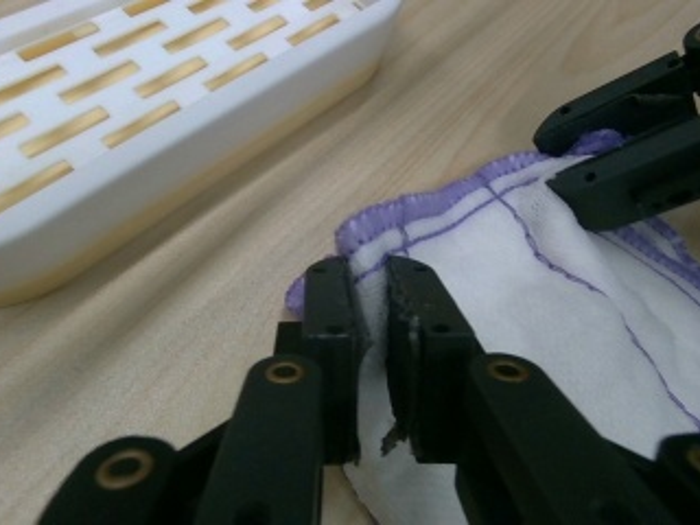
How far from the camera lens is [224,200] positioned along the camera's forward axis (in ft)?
0.412

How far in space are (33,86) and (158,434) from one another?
9.1 centimetres

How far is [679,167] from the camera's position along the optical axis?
0.386 feet

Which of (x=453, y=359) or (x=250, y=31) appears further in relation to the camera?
(x=250, y=31)

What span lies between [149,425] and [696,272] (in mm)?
153

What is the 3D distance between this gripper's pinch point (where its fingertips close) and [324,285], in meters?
0.026

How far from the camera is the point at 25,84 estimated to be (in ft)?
0.372

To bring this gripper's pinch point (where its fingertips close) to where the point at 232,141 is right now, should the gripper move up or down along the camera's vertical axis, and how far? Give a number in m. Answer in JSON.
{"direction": "up", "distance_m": 0.038}

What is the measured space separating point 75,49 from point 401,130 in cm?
9.6

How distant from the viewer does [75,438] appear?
93mm

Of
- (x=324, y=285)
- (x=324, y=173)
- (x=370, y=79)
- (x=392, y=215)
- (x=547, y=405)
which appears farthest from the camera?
(x=370, y=79)

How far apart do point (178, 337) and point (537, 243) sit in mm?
89

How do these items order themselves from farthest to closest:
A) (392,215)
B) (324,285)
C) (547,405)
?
(392,215) → (324,285) → (547,405)

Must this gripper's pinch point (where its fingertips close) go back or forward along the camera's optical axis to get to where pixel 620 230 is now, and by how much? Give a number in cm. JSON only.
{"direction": "forward", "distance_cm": 2.5}

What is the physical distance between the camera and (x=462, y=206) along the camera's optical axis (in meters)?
0.126

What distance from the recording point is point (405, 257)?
110 mm

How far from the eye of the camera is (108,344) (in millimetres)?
103

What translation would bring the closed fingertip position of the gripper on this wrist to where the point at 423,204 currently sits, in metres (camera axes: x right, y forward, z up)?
(0.014, 0.008, 0.021)

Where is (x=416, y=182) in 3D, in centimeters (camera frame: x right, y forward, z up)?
(2.0, 14.4, 2.4)

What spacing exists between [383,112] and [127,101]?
3.03 inches

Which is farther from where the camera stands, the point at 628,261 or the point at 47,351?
the point at 628,261

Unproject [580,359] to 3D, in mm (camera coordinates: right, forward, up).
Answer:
(48, 101, -20)

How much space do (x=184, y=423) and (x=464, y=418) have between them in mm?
60

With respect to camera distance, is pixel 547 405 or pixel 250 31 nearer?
pixel 547 405

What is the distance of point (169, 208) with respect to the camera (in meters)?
0.117

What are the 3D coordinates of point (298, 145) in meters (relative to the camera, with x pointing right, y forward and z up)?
(-0.015, 0.140, 0.035)

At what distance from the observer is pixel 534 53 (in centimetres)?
18.7
